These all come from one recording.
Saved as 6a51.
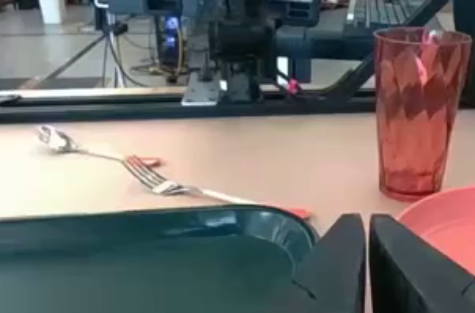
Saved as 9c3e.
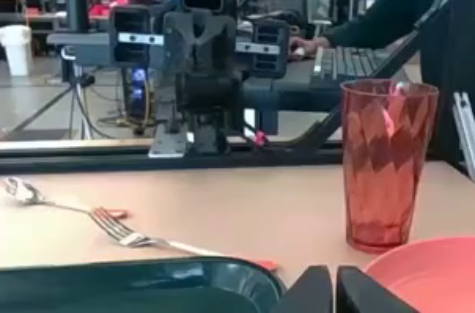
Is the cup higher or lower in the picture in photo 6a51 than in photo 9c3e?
higher

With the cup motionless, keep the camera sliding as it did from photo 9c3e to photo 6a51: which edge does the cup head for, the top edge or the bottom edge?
the top edge

